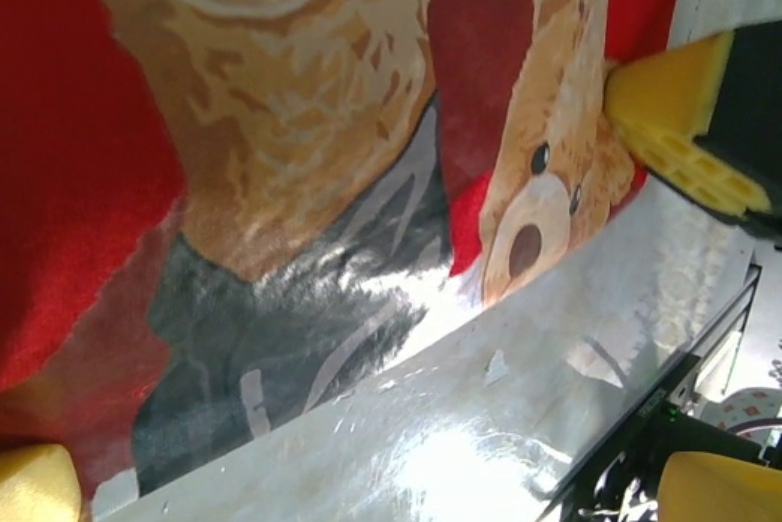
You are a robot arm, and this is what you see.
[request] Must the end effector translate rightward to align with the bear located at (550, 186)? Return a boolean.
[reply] True
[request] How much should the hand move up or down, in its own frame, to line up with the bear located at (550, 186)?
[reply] 1.5cm up
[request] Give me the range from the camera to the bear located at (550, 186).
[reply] About 17.7cm
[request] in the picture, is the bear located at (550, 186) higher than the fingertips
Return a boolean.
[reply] True
